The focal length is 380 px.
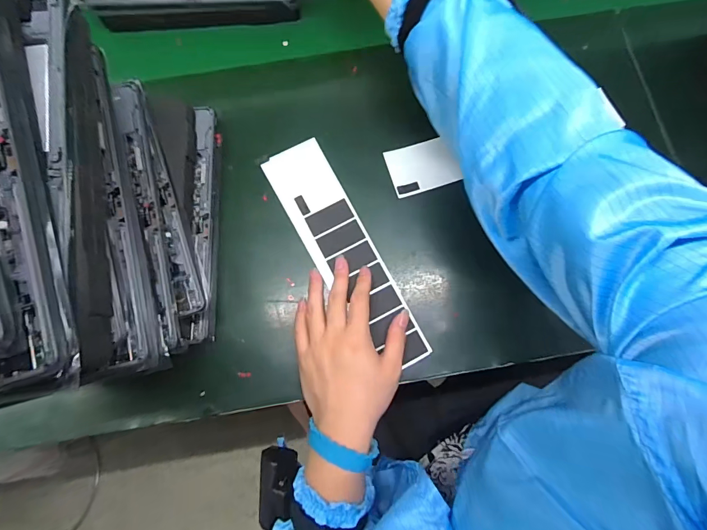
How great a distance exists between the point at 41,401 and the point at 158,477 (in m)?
0.798

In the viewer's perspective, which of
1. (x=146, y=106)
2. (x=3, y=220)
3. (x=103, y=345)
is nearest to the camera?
(x=3, y=220)

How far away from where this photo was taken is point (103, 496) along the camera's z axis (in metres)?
0.997

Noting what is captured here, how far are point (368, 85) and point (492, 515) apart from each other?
0.433 m

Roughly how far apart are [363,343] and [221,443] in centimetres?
88.9

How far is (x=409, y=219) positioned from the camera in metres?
0.416

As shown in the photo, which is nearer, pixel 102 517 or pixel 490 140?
pixel 490 140

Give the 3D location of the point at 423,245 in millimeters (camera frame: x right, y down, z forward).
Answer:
(76, -21, 410)

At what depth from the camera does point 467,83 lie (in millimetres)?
291

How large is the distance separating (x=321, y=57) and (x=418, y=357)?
37.4 cm

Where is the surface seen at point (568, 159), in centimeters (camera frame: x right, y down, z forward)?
(14.0, -6.8, 24.8)

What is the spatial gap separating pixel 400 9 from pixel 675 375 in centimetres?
33.7

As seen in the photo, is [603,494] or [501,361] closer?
[603,494]

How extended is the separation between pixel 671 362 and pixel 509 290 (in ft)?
0.687

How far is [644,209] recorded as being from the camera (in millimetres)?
222

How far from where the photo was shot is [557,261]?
26.2cm

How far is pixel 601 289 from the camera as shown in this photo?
0.229 metres

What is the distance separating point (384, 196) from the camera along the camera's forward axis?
42.0 cm

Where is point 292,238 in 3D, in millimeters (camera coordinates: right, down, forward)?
(-66, -28, 412)

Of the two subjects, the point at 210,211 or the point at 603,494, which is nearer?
the point at 603,494

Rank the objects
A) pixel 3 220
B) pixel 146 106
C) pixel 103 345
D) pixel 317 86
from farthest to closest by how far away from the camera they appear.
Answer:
pixel 317 86 → pixel 146 106 → pixel 103 345 → pixel 3 220

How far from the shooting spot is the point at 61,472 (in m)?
0.968

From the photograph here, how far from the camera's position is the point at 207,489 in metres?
1.014
